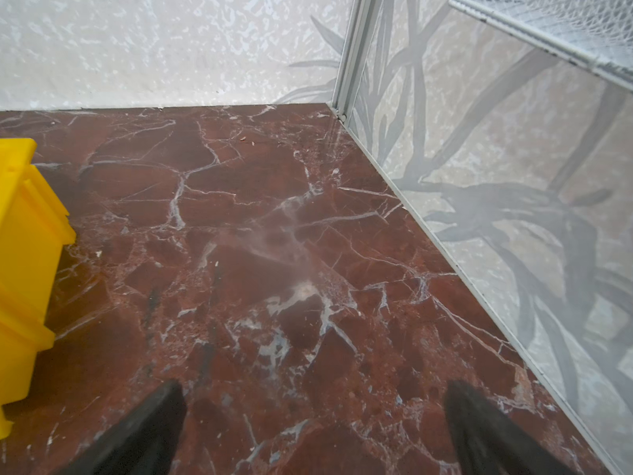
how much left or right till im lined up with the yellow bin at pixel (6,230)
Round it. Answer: 19 centimeters left.
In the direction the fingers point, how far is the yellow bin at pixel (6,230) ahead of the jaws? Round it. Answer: 8 centimeters.
